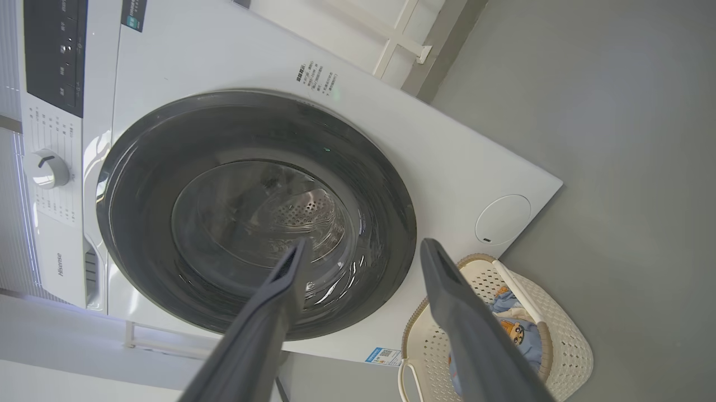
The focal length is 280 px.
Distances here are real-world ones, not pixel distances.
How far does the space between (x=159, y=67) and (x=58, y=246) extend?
0.341 m

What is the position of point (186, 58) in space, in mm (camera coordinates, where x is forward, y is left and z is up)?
(313, 194, 161)

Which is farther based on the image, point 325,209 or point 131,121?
point 325,209

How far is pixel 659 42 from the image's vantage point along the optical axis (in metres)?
0.415

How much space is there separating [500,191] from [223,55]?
44.5 cm

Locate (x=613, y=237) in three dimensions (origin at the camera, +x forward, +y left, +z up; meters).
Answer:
(0.395, -0.378, -0.056)

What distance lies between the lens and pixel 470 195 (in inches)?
17.98

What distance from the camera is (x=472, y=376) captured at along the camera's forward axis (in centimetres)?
6.4

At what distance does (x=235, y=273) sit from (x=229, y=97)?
0.331 metres

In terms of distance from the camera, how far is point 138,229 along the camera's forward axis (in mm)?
390

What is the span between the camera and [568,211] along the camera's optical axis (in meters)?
0.470

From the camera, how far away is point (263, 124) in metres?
0.316

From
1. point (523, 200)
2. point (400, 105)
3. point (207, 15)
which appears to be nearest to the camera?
point (207, 15)

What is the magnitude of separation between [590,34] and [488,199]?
42.5 cm

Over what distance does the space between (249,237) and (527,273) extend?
50.8 cm

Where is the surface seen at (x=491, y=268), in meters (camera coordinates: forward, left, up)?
(0.470, -0.229, -0.118)

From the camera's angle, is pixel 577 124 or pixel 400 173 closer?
pixel 400 173

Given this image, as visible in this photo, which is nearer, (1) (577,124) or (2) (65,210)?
(2) (65,210)

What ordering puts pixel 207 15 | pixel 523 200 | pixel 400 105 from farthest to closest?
pixel 523 200, pixel 400 105, pixel 207 15

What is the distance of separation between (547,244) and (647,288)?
0.152 m

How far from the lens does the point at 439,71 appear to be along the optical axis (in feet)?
3.336

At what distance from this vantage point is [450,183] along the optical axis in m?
0.440

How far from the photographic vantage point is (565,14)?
61.2cm
